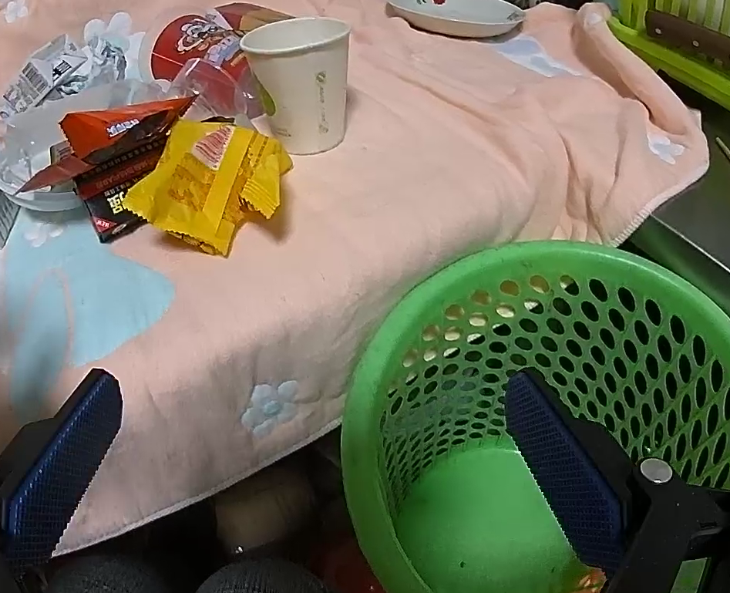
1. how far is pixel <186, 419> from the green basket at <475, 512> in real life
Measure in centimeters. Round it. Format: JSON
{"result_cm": 31}
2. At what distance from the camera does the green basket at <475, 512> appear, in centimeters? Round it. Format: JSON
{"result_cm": 42}
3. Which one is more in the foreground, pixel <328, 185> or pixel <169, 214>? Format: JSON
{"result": "pixel <169, 214>"}
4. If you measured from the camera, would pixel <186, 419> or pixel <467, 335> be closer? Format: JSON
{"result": "pixel <186, 419>"}
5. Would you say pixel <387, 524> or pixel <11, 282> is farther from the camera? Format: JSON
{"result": "pixel <11, 282>"}
